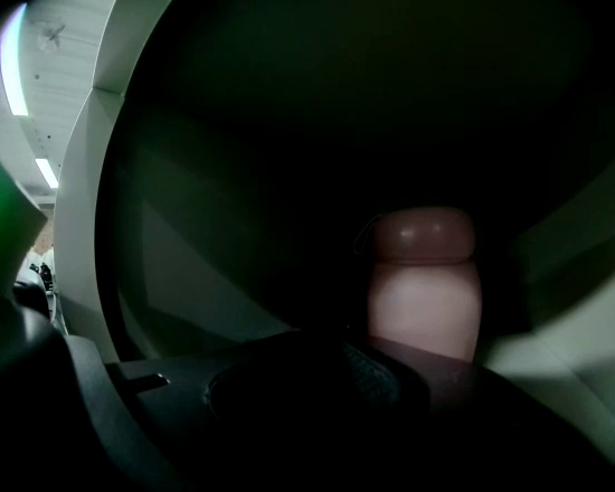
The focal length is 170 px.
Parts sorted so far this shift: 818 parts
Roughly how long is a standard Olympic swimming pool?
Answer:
An Olympic swimming pool is 50 metres long.
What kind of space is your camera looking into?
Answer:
A dark, shadowy enclosed space
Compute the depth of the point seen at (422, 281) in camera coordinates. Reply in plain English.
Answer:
I'd say 8.5 cm.
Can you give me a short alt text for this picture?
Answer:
A smooth pinkish object with a rounded top stands in a dark enclosure, with a lit ceiling visible at the left edge.
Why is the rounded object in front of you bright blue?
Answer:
It isn't blue; the rounded object is a pinkish-brown colour.
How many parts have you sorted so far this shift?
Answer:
I've sorted 818 parts so far this shift.
